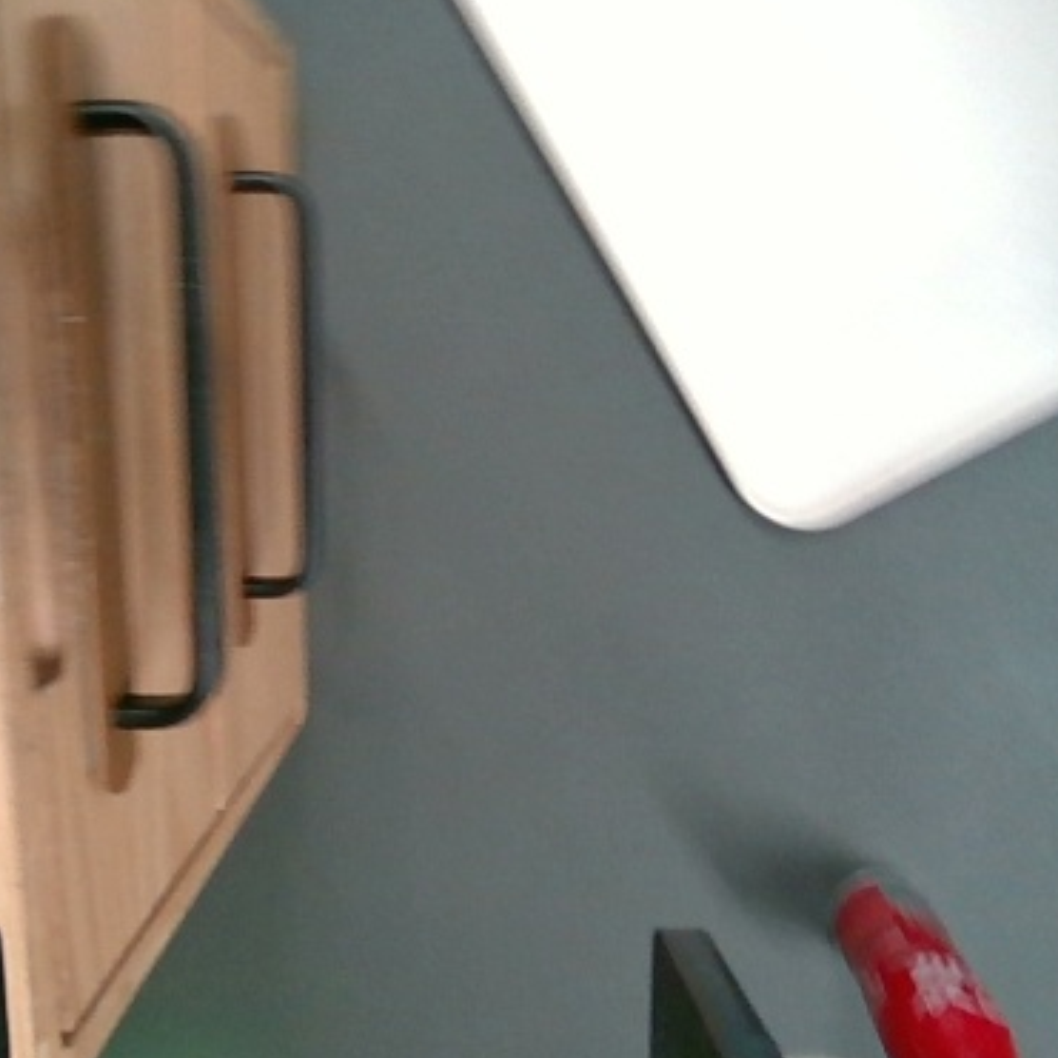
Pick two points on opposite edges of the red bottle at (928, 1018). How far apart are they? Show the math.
Physical span ≈ 5.4 cm
Edge pixels: (885, 1048), (980, 984)
Apparent span = sqrt((980 - 885)^2 + (1048 - 984)^2) = 115 px
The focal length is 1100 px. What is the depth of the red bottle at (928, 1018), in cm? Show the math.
Distance from the camera = focal length * physical span / apparent span = 1100 * 5.4 / 115 = 51.7 cm
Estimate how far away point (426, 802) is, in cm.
61.0
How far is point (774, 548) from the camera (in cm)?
55.5
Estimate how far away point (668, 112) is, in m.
0.521
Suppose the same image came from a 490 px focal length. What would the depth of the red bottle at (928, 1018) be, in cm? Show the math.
Distance from the camera = focal length * physical span / apparent span = 490 * 5.4 / 115 = 23.0 cm
